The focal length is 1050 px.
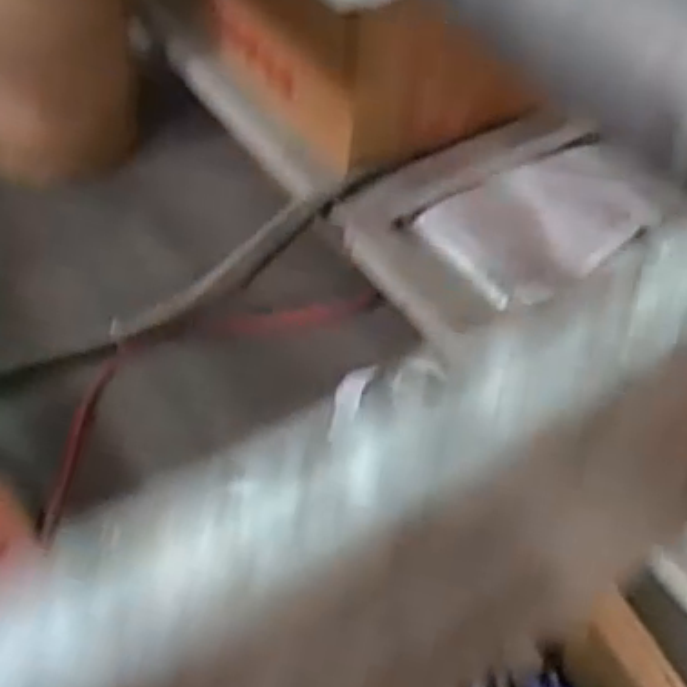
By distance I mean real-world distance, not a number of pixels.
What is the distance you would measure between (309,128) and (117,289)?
25.1 centimetres

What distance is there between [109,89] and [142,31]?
1.047ft

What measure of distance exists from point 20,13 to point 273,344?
400 millimetres

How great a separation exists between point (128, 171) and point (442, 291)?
39.6cm

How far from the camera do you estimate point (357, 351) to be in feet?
3.439

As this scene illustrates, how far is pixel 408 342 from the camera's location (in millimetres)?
1065

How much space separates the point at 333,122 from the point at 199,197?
0.731 feet

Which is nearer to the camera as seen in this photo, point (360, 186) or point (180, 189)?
point (360, 186)

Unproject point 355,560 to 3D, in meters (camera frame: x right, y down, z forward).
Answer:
(0.001, 0.025, 0.124)

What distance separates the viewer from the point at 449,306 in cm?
98.8

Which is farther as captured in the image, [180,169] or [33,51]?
[180,169]

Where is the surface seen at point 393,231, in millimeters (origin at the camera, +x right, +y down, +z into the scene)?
(49, -109, 1012)

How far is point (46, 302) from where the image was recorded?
105.1 cm

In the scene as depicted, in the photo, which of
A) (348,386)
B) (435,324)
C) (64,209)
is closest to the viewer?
(348,386)

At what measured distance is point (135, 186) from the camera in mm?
1169

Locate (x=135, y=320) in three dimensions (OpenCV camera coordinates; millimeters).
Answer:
(-202, -23, 1034)

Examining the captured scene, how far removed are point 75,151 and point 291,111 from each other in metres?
0.241

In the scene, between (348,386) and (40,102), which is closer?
(348,386)

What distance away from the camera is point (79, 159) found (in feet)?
3.711

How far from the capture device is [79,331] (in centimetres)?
103.5

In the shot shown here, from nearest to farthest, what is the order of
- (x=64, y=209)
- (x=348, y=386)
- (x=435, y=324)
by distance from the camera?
(x=348, y=386)
(x=435, y=324)
(x=64, y=209)

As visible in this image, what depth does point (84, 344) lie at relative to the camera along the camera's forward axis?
3.384ft

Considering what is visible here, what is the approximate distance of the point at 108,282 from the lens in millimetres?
1058
